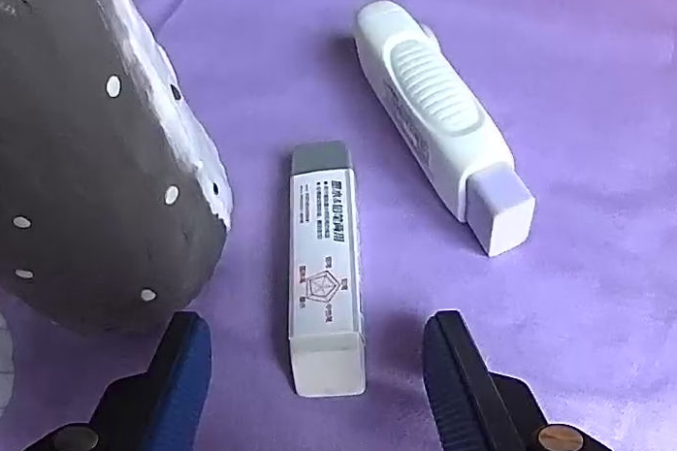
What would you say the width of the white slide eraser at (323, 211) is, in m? 0.016
